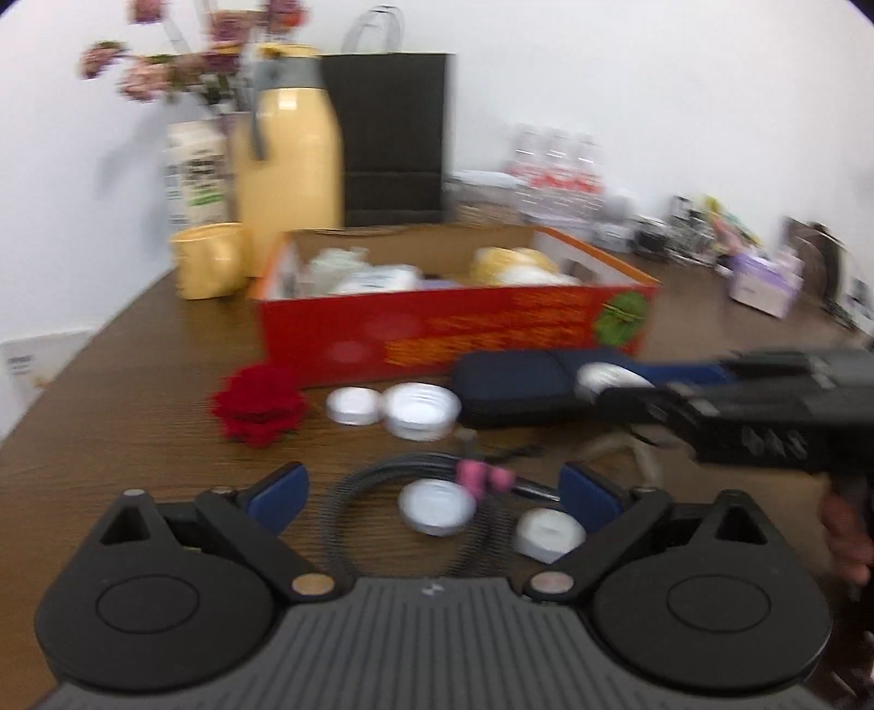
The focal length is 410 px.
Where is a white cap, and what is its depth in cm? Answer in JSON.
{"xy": [435, 506], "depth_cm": 18.7}
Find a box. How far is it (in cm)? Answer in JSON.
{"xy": [371, 336], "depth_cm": 27.1}
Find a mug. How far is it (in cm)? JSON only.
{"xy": [211, 252], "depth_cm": 40.5}
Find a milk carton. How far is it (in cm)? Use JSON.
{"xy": [195, 181], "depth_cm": 47.0}
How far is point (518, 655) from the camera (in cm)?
4.3
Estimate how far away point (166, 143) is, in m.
0.563
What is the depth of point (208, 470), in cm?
20.9
